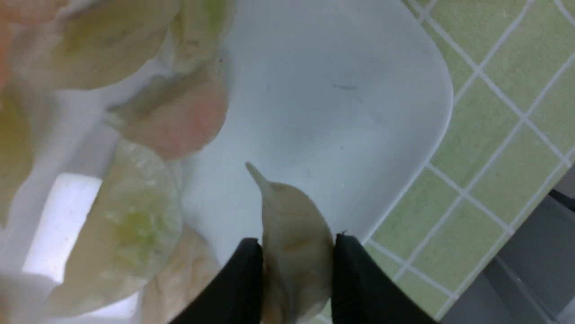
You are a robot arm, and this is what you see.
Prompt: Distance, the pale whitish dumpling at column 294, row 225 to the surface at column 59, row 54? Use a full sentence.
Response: The vector from the pale whitish dumpling at column 294, row 225 to the surface at column 59, row 54 has a length of 9 cm.

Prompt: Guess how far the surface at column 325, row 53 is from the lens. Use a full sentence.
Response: The z-distance from the camera to the surface at column 325, row 53 is 16 cm.

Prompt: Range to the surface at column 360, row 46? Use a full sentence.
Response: The z-distance from the camera to the surface at column 360, row 46 is 16 cm.

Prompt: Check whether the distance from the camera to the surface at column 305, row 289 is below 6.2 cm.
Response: nope

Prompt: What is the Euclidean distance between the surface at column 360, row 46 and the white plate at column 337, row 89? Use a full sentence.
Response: From the surface at column 360, row 46 to the white plate at column 337, row 89 it is 2 cm.

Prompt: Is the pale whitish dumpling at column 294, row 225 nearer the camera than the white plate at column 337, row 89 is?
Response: yep

